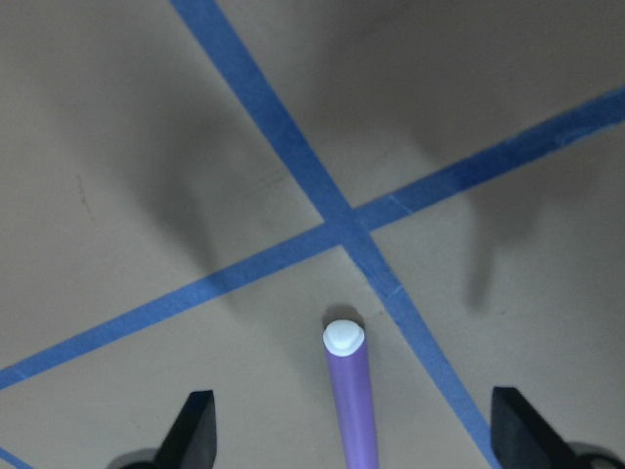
The distance between the lens and the surface at (62, 408) is 22.0 centimetres.
The distance between the lens and the surface at (353, 283) is 16.0 centimetres.
The distance between the lens and the surface at (189, 406) is 13.2 centimetres.
The distance between the lens and the surface at (179, 334) is 18.3 centimetres.
The distance between the lens and the surface at (194, 114) is 13.0 centimetres.
The distance between the lens and the surface at (229, 160) is 13.7 centimetres.
The range from the camera to the surface at (520, 45) is 11.2 centimetres.
